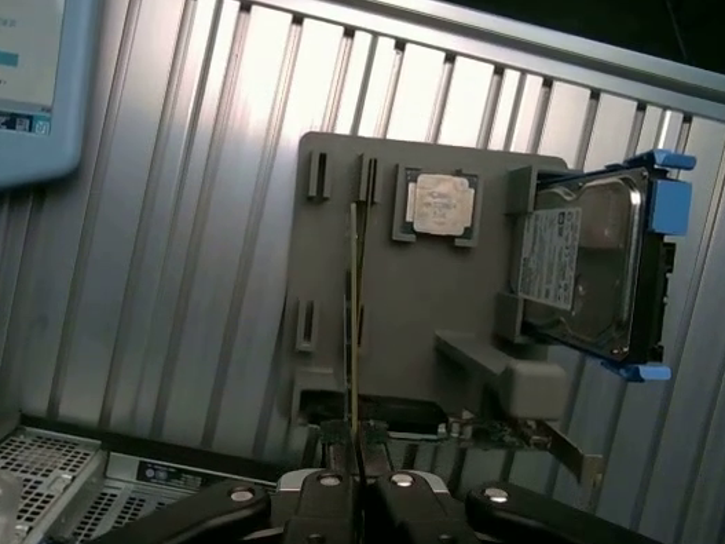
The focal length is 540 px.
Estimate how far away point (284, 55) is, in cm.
40.5
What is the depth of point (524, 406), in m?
0.279
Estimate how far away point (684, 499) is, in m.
0.446
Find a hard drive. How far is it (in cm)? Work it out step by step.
Position in the image: (597, 256)
Edge pixels: (582, 350), (614, 168)
Size in pixels = √((614 - 582)² + (350 - 168)²) = 185 px
Real size ≈ 10.4 cm
Depth = focal length · real size / size in pixels = 540 · 10.4 / 185 = 30.4 cm
